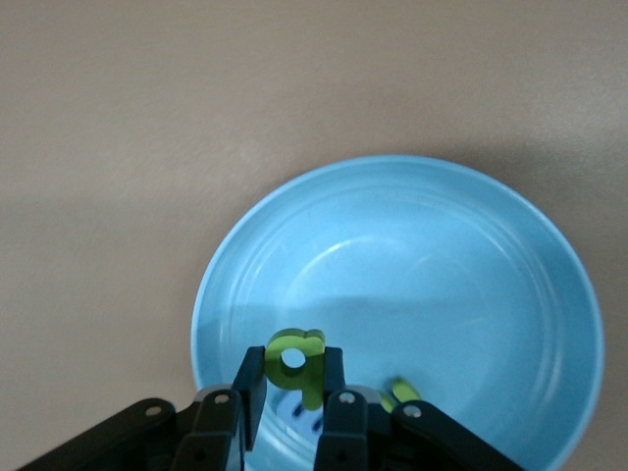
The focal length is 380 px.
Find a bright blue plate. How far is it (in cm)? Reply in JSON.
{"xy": [428, 272], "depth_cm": 19.9}
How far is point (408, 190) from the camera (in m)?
0.188
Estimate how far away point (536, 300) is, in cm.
18.9
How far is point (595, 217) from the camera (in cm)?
19.2
